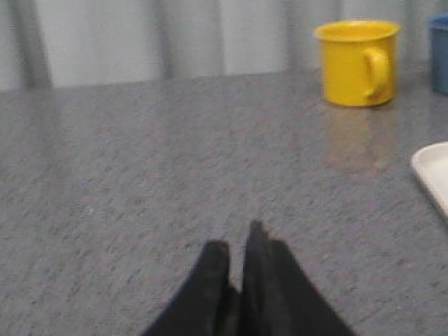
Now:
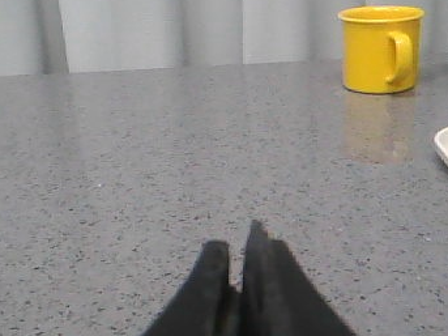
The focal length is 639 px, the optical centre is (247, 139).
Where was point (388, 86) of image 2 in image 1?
[367, 101]
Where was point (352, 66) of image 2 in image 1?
[331, 82]
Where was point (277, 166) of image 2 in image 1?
[263, 189]
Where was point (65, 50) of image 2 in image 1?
[49, 64]
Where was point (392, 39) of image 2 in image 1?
[368, 57]
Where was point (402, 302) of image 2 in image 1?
[386, 333]
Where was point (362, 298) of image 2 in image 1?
hidden
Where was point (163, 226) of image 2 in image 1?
[156, 256]
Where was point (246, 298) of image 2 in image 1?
on the gripper
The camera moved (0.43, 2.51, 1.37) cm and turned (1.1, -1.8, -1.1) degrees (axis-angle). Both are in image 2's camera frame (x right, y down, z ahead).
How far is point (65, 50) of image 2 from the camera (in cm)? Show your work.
Match in image 1: (49, 64)
Lens distortion: small
Corrected for the turn = (49, 64) rotated by (-1.1, 1.8, 1.1) degrees = (73, 73)
Shift in y = 73 - 50 = 23 px
Pixels from centre = 73 - 139 = -66 px
Depth = (focal length · move down - pixels from centre · move ahead) / shift = (639 · 2.51 - (-66) · 1.37) / 23 = (1603.89 - (-90.42)) / 23 = 1694.31 / 23 = 73.7 cm
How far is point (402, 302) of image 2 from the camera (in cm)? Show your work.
Match in image 1: (386, 333)
Lens distortion: small
Corrected for the turn = (386, 333) rotated by (-1.1, 1.8, 1.1) degrees = (404, 351)
Shift in y = 351 - 302 = 49 px
Pixels from centre = 351 - 139 = 212 px
Depth = (focal length · move down - pixels from centre · move ahead) / shift = (639 · 2.51 - 212 · 1.37) / 49 = (1603.89 - 290.44) / 49 = 1313.45 / 49 = 26.8 cm
